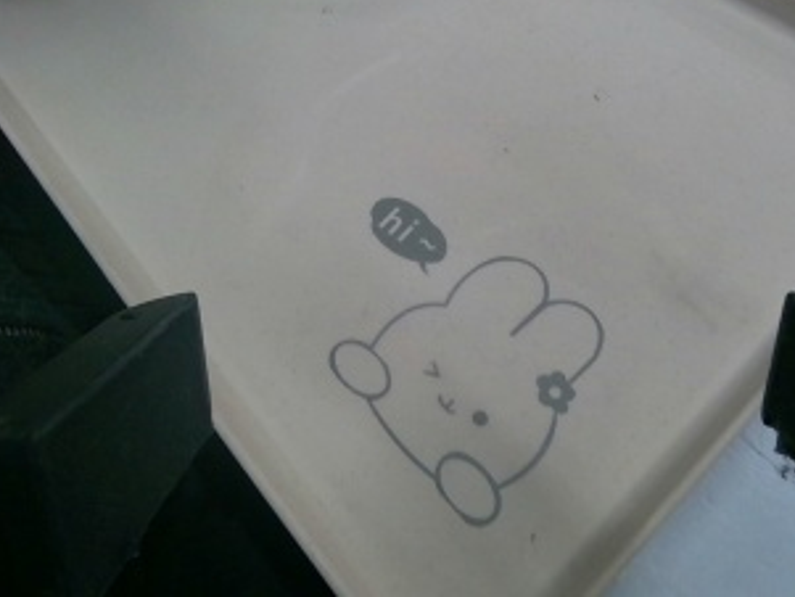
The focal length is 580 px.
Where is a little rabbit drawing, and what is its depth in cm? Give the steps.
Location: (468, 386)
Endpoints: (400, 446), (565, 298)
Apparent size = √((565 - 400)² + (446 - 298)²) = 222 px
Actual size ≈ 6.9 cm
Depth = focal length × actual size / apparent size = 580 × 6.9 / 222 = 18.0 cm
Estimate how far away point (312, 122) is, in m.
0.222
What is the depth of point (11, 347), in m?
0.173
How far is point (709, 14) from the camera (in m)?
0.240
